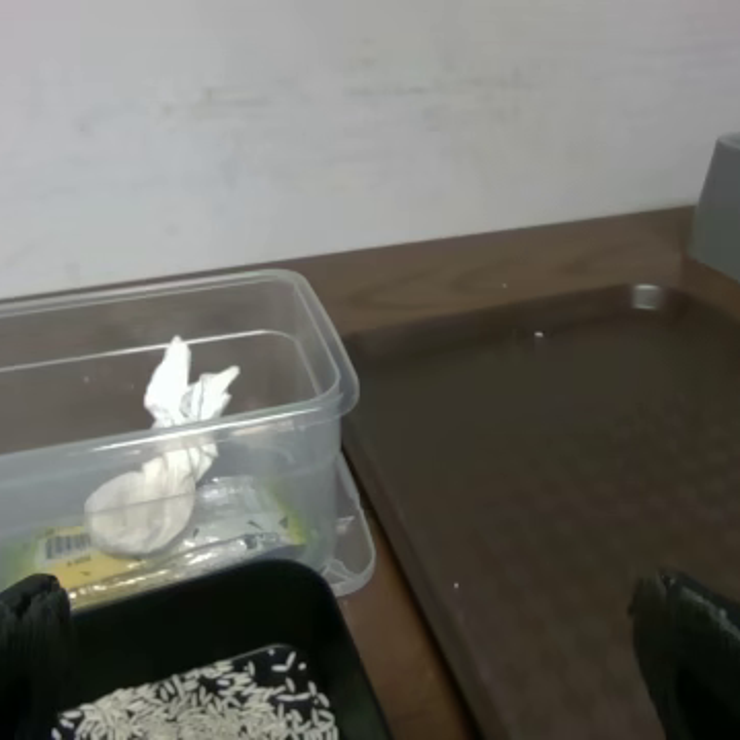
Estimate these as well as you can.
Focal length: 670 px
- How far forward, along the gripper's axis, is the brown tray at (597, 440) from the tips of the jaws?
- 24.9 cm
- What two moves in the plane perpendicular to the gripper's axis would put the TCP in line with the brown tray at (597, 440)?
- 13.9 cm right, 12.8 cm down
